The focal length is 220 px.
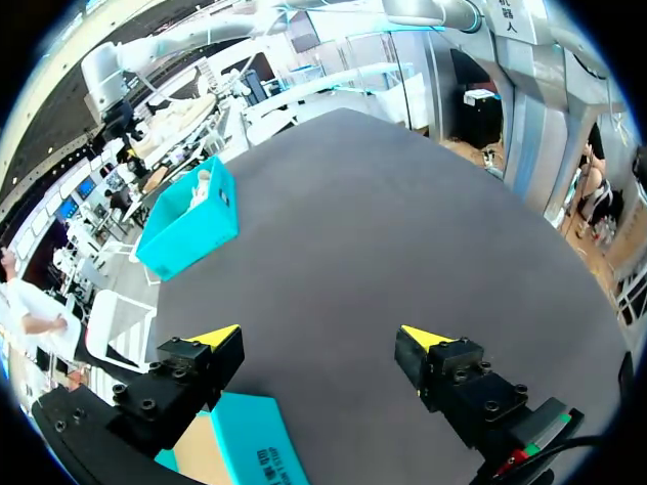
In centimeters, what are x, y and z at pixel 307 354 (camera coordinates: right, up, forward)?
(-2.4, -17.3, 30.3)

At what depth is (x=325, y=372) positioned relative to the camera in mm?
276

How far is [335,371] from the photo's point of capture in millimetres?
274

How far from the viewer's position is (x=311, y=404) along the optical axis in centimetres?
24.8

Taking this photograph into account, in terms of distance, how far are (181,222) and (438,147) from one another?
2.402ft

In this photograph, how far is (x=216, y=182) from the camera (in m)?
0.557

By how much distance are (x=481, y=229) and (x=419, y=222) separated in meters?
0.132

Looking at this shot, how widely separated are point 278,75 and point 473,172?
595.9 centimetres

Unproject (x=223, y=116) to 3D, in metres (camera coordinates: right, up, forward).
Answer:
(-2.255, 2.899, 3.947)

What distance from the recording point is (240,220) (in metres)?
0.587

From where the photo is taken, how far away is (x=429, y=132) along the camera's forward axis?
186.6 centimetres

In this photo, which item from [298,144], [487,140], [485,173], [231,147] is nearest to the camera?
[485,173]

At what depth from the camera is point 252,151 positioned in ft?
3.116

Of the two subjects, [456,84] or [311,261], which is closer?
[311,261]

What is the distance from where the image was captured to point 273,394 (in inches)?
10.63

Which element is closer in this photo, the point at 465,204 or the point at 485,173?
the point at 465,204

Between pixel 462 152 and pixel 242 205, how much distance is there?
2.054m

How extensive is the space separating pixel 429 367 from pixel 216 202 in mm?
544

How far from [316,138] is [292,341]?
0.750 metres

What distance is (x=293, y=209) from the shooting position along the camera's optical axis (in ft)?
1.775

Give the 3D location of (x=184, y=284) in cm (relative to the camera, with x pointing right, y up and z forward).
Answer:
(-37.8, -11.4, 49.6)

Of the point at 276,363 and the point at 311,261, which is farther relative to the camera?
the point at 311,261

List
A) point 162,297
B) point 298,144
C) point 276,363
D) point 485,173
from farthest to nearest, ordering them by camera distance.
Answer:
point 298,144
point 162,297
point 485,173
point 276,363
